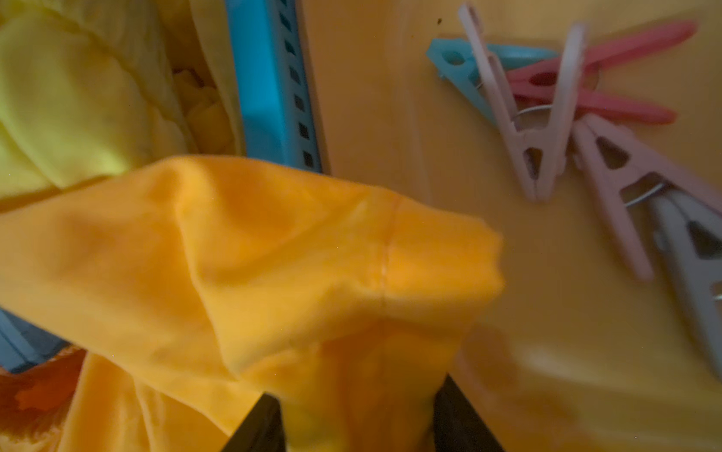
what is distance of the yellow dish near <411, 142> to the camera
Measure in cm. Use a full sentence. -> The yellow dish near <411, 142> is at a depth of 15.7 cm.
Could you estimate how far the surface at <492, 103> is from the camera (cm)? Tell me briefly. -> The camera depth at the surface at <492, 103> is 12.1 cm.
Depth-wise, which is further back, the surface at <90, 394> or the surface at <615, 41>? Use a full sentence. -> Measured from the camera, the farther of the surface at <90, 394> and the surface at <615, 41> is the surface at <90, 394>.
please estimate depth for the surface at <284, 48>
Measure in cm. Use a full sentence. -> Relative to the camera, the surface at <284, 48> sits at a depth of 10.5 cm.
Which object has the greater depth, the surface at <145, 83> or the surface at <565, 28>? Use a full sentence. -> Of the surface at <145, 83> and the surface at <565, 28>, the more remote from the camera is the surface at <565, 28>.
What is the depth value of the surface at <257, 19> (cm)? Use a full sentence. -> From the lens, the surface at <257, 19> is about 9.8 cm away.
